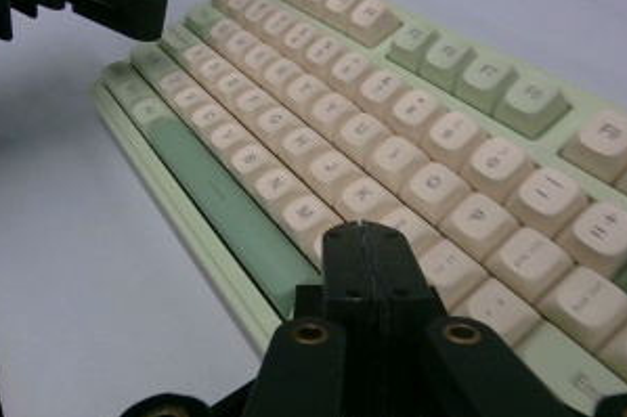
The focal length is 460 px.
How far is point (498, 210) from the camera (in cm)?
13.8
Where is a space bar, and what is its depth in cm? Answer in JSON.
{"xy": [279, 267], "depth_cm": 15.0}
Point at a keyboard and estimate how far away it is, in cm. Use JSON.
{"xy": [313, 112], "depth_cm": 18.5}
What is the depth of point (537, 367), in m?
0.113
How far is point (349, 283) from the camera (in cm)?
7.6
